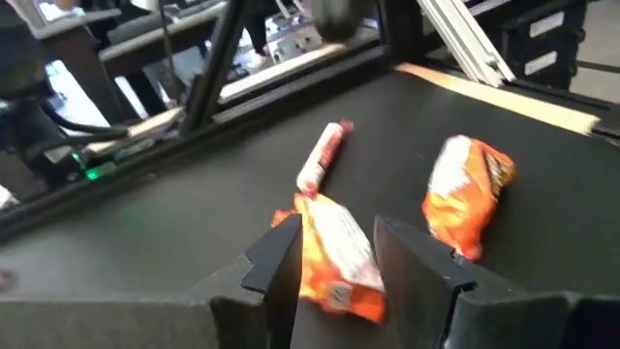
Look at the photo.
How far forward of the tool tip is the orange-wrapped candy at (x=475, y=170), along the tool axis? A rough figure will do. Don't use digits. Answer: Three centimetres.
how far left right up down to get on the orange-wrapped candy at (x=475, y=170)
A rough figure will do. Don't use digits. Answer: Right by six centimetres / up by one centimetre.
